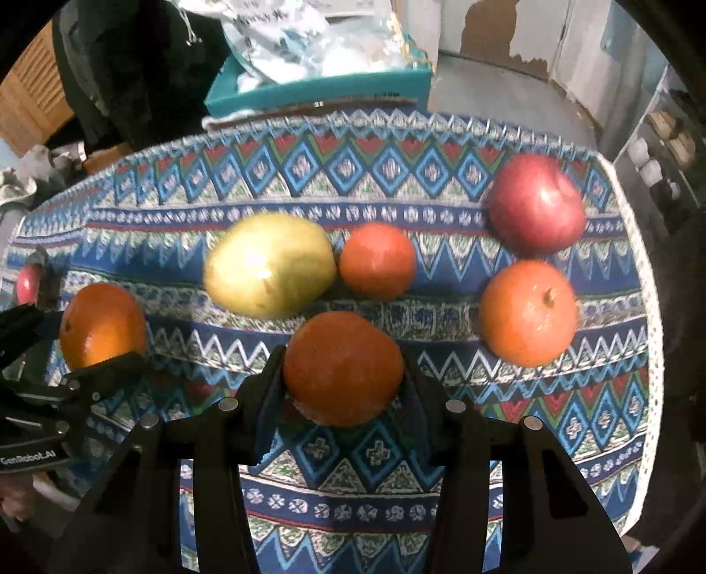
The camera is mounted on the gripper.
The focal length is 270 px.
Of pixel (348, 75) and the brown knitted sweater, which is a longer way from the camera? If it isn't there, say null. null
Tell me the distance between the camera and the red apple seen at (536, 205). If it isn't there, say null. 127 mm
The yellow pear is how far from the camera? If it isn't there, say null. 134 mm
